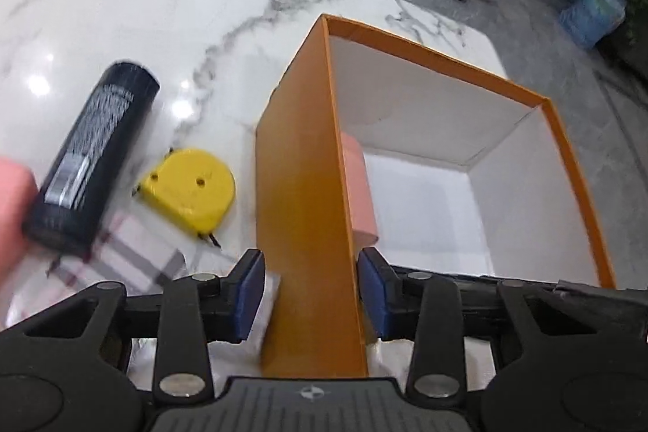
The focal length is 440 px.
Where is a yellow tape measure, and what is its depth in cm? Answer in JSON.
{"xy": [188, 189], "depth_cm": 25.7}
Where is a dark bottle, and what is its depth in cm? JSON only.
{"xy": [95, 157], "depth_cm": 21.9}
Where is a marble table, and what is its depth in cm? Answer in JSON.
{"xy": [19, 29], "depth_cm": 27.7}
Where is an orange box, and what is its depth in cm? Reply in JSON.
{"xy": [304, 210], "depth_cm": 21.4}
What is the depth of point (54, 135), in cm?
25.3
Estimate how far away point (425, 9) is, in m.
0.553
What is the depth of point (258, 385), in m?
0.060
